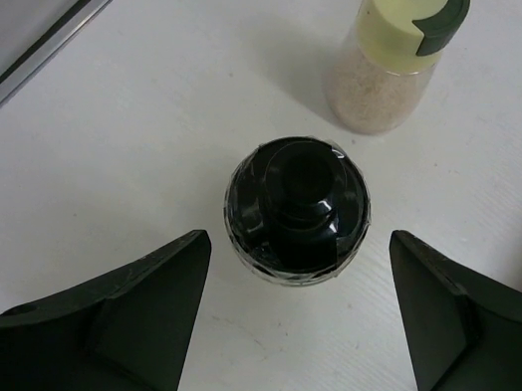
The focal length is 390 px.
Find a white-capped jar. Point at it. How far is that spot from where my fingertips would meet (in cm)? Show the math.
Where the fingertips would meet: pixel (298, 239), depth ≈ 14.9 cm
White-capped jar: pixel (413, 9), depth ≈ 17.1 cm
Ahead = object depth - fingertip depth = 17.1 - 14.9 = 2.2 cm
Right of the fingertips ≈ 5.1 cm
Down from the fingertips ≈ -10.0 cm
Straight-line distance = sqrt(ahead^2 + right^2 + down^2) = sqrt(2.2^2 + 5.1^2 + (-10.0)^2) = 11.4 cm
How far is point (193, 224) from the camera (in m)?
0.252
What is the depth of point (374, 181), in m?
0.266
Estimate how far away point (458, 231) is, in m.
0.264
